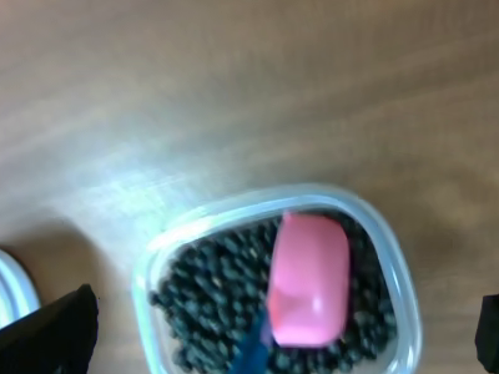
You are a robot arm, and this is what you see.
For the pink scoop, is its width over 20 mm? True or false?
true
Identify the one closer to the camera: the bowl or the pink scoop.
pink scoop
